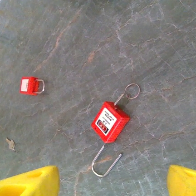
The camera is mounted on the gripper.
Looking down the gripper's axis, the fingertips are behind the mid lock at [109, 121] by 13.8 cm.
